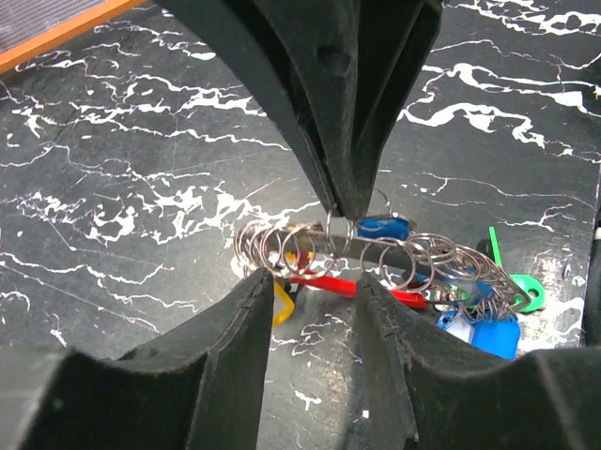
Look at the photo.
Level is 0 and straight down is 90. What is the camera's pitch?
60 degrees
